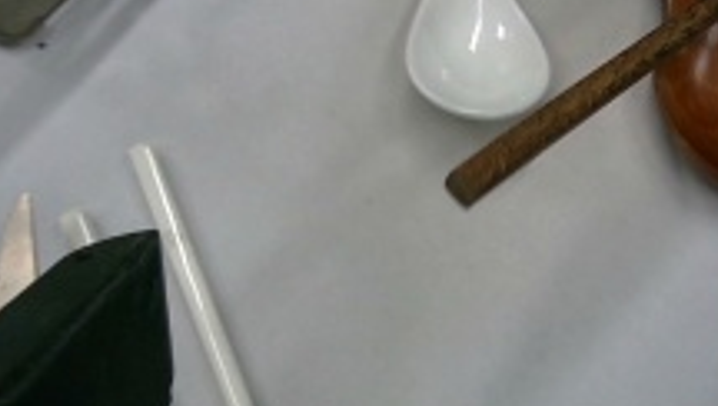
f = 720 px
line length the surface at (407, 154) to the surface at (413, 397): 73 millimetres
viewer distance to the surface at (227, 188): 217 millimetres
range to the surface at (38, 384): 68 millimetres
camera-to-surface at (477, 221) distance: 212 millimetres
the surface at (410, 291) distance from lens: 204 millimetres
the surface at (357, 264) observed depth: 208 millimetres
viewer distance to the surface at (413, 397): 193 millimetres
the surface at (407, 154) depth: 221 millimetres
